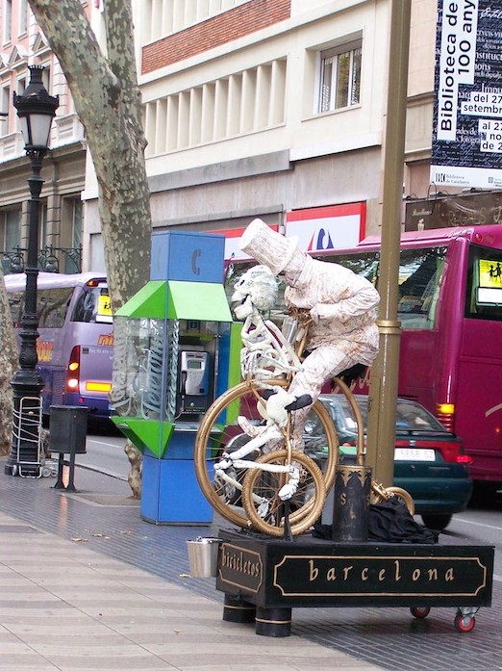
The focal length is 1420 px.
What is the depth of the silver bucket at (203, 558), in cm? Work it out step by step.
Opposite edges: (203, 537), (203, 579)
Actual size ≈ 25.2 cm
Size in the image = 579 − 537 = 42 px
Distance = focal length × actual size ÷ size in the image = 1420 × 25.2 ÷ 42 = 852.0 cm
